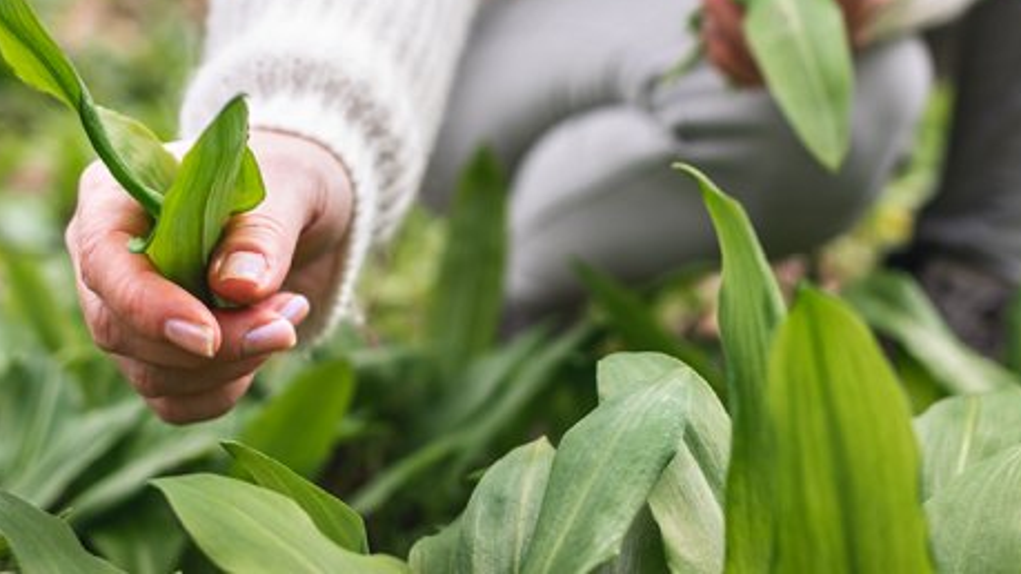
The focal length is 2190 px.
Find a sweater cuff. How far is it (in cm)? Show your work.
Position in the image: (325, 123)
Edges: (243, 41), (390, 232)
Size in the image = √((390 - 243)² + (232 - 41)²) = 241 px
True size ≈ 9.8 cm
Depth = focal length · true size / size in the image = 2190 · 9.8 / 241 = 89.1 cm
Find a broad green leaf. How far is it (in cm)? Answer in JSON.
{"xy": [47, 63], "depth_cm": 72.0}
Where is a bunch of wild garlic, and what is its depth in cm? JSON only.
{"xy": [127, 143], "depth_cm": 74.4}
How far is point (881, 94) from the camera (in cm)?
123.3
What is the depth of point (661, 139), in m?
1.265
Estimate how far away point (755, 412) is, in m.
0.730
